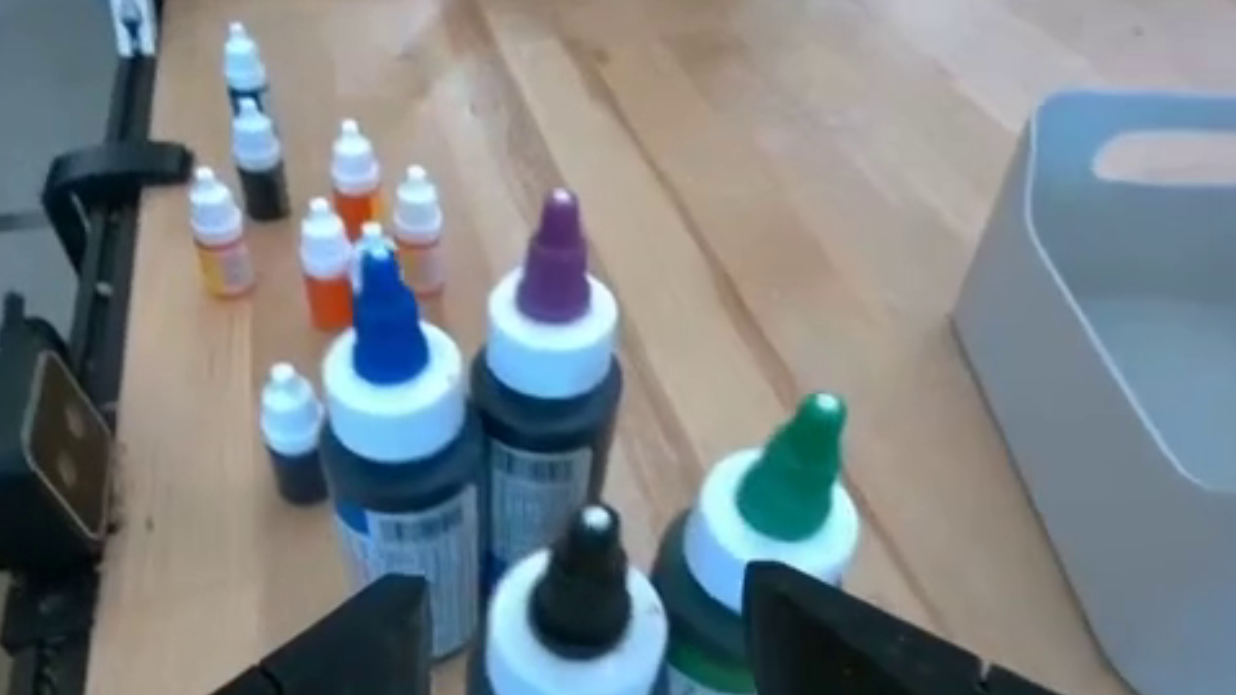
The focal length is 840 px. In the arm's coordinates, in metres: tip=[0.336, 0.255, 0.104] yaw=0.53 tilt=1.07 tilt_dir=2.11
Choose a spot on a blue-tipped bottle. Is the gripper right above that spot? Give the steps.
Blue-tipped bottle: at (392, 446)
Spot straight below the gripper: (590, 601)
Offset right in the picture ≈ -0.033 m
Offset up in the picture ≈ 0.048 m
Picture right, in the arm's axes = (cos(yaw), sin(yaw)) = (cos(0.53), sin(0.53)) = (0.863, 0.506)
Picture up, in the arm's axes = (-sin(yaw), cos(yaw)) = (-0.506, 0.863)
Move = offset right × picture right + offset up × picture up = -0.033 × (0.863, 0.506) + 0.048 × (-0.506, 0.863) = (-0.053, 0.025) m
Goal = tip + move = (0.336, 0.255) + (-0.053, 0.025) = (0.283, 0.280) m
Distance to move = √((-0.053)² + 0.025²) = 0.059 m
Lined up (within 0.02 m)? 0.059 ≥ 0.02, so no
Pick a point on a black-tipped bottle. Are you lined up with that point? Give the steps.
Black-tipped bottle: at (560, 678)
Spot straight below the gripper: (590, 601)
Offset right in the picture ≈ -0.003 m
Offset up in the picture ≈ -0.004 m
Picture right, in the arm's axes = (cos(yaw), sin(yaw)) = (cos(0.53), sin(0.53)) = (0.863, 0.506)
Picture up, in the arm's axes = (-sin(yaw), cos(yaw)) = (-0.506, 0.863)
Move = offset right × picture right + offset up × picture up = -0.003 × (0.863, 0.506) + (-0.004) × (-0.506, 0.863) = (-0.001, -0.005) m
Goal = tip + move = (0.336, 0.255) + (-0.001, -0.005) = (0.335, 0.250) m
Distance to move = √((-0.001)² + (-0.005)²) = 0.005 m
Lined up (within 0.02 m)? 0.005 < 0.02, so yes
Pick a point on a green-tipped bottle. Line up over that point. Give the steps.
Green-tipped bottle: at (796, 482)
Spot straight below the gripper: (590, 601)
Offset right in the picture ≈ 0.035 m
Offset up in the picture ≈ 0.025 m
Picture right, in the arm's axes = (cos(yaw), sin(yaw)) = (cos(0.53), sin(0.53)) = (0.863, 0.506)
Picture up, in the arm's axes = (-sin(yaw), cos(yaw)) = (-0.506, 0.863)
Move = offset right × picture right + offset up × picture up = 0.035 × (0.863, 0.506) + 0.025 × (-0.506, 0.863) = (0.018, 0.039) m
Goal = tip + move = (0.336, 0.255) + (0.018, 0.039) = (0.354, 0.294) m
Distance to move = √(0.018² + 0.039²) = 0.043 m
Lined up to begin with (within 0.02 m)? 0.043 ≥ 0.02, so no
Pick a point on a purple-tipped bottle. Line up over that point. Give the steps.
Purple-tipped bottle: at (547, 369)
Spot straight below the gripper: (590, 601)
Offset right in the picture ≈ -0.003 m
Offset up in the picture ≈ 0.066 m
Picture right, in the arm's axes = (cos(yaw), sin(yaw)) = (cos(0.53), sin(0.53)) = (0.863, 0.506)
Picture up, in the arm's axes = (-sin(yaw), cos(yaw)) = (-0.506, 0.863)
Move = offset right × picture right + offset up × picture up = -0.003 × (0.863, 0.506) + 0.066 × (-0.506, 0.863) = (-0.036, 0.055) m
Goal = tip + move = (0.336, 0.255) + (-0.036, 0.055) = (0.300, 0.310) m
Distance to move = √((-0.036)² + 0.055²) = 0.066 m
Lined up to begin with (within 0.02 m)? 0.066 ≥ 0.02, so no
